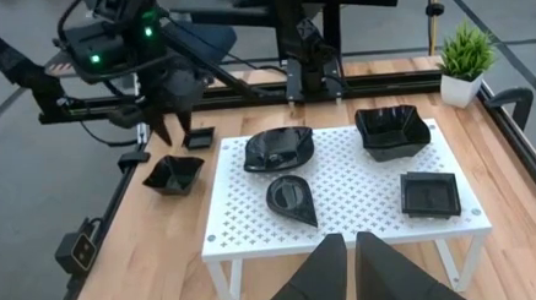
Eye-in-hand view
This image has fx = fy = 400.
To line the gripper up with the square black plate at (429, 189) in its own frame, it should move 121 mm to the right and 114 mm down.
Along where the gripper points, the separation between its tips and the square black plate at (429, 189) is 331 mm.
